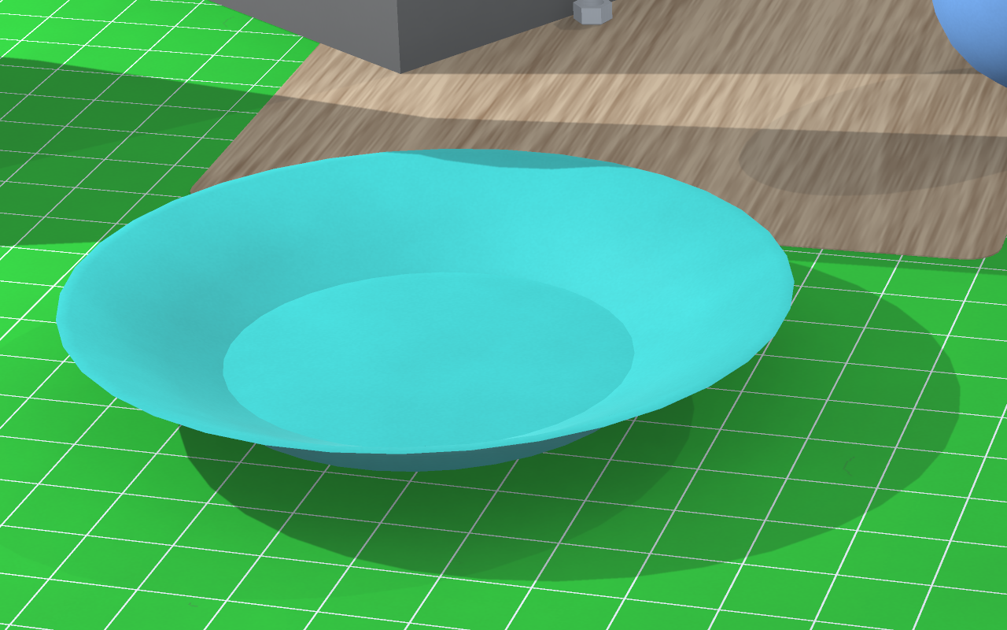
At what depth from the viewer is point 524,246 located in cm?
89.4

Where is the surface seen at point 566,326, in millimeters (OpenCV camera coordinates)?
(15, 3, 862)

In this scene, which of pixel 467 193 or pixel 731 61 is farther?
pixel 731 61

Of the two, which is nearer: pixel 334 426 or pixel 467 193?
pixel 334 426

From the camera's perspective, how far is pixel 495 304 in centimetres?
87.4

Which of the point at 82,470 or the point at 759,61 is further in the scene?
the point at 759,61

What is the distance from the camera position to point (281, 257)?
89.0cm

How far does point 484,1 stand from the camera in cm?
103.8

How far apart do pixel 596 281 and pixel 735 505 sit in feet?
0.354

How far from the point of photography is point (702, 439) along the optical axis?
0.815m

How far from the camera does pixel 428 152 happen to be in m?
0.917

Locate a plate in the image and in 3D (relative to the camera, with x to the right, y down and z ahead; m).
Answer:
[425,305], at (-0.018, -0.002, 0.876)

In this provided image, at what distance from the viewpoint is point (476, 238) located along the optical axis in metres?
0.898

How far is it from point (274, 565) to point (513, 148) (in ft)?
0.753

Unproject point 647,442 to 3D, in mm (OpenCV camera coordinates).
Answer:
(32, 28, 815)

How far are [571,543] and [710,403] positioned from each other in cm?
7.2

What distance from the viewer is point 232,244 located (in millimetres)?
888

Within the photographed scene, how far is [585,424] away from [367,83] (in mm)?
264
